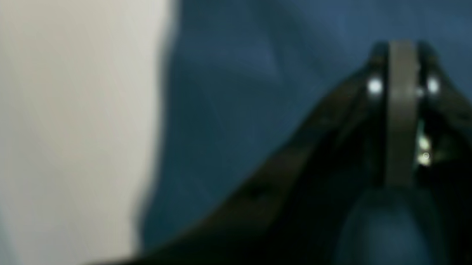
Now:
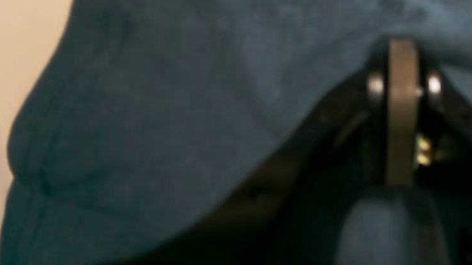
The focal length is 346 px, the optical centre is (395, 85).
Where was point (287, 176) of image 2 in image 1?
on the gripper
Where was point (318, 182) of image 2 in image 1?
on the gripper
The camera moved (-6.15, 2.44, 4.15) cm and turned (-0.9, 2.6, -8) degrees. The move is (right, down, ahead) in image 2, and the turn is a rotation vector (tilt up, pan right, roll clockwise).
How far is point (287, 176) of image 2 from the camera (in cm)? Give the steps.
Match in image 1: it moves with the camera, so can't triangulate
Estimated depth ≈ 6.6 cm
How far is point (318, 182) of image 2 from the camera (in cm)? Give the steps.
Match in image 1: it moves with the camera, so can't triangulate
Estimated depth ≈ 7.2 cm
